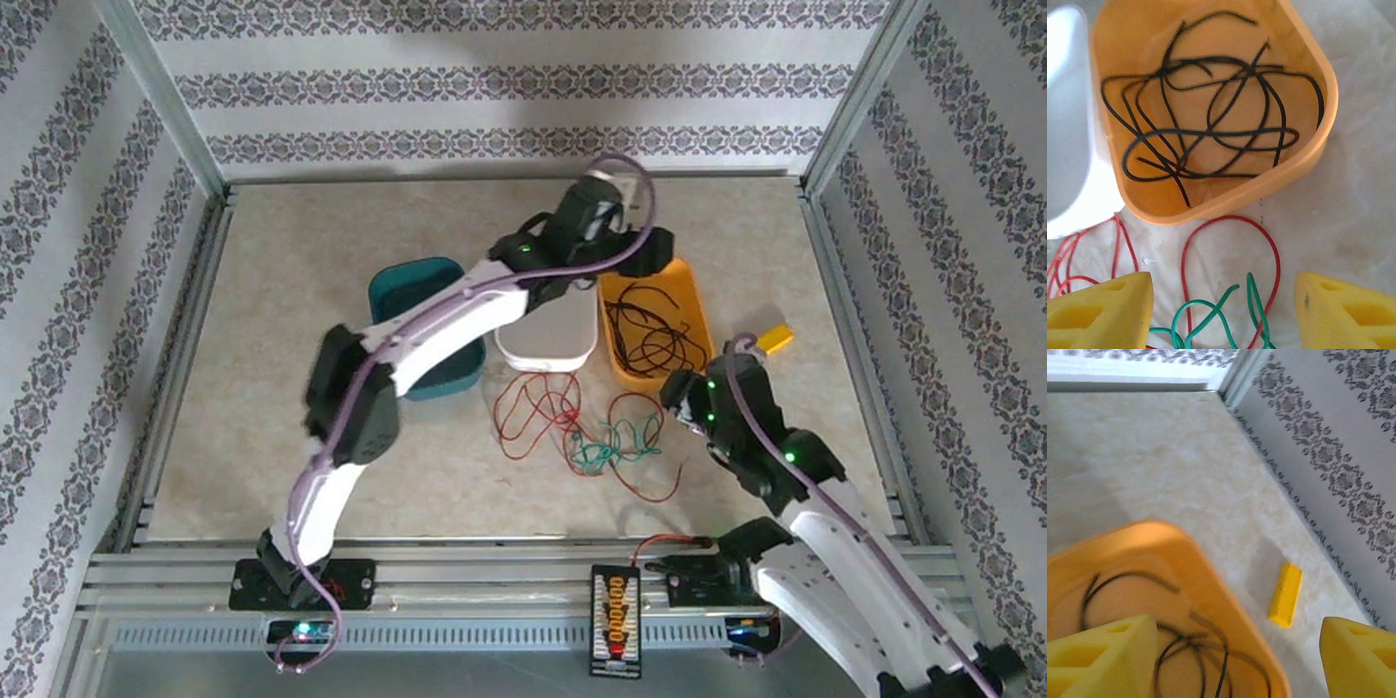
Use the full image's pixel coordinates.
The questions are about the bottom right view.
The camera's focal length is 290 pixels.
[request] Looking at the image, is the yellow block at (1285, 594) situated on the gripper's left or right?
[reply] Right
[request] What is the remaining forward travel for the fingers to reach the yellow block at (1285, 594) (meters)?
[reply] 0.243 m
